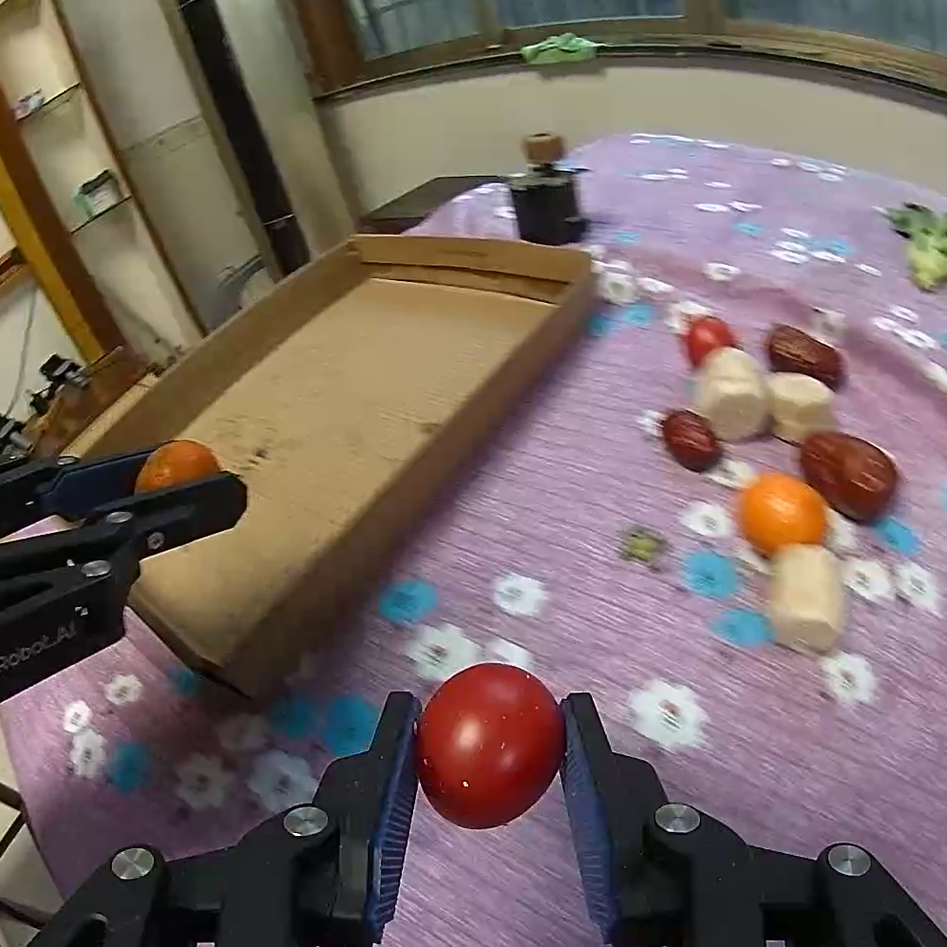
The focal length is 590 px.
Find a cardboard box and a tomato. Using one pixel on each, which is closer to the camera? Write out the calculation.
Cardboard box: at (356, 387), depth ≈ 32.3 cm
Tomato: at (494, 729), depth ≈ 10.5 cm
Comparison: 10.5 < 32.3
Closer to the camera: tomato
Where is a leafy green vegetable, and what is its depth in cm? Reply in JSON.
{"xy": [942, 245], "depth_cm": 30.4}
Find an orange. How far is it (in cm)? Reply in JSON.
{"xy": [784, 511], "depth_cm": 18.5}
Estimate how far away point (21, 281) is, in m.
1.312
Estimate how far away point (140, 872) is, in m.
0.061
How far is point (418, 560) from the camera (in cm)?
24.0
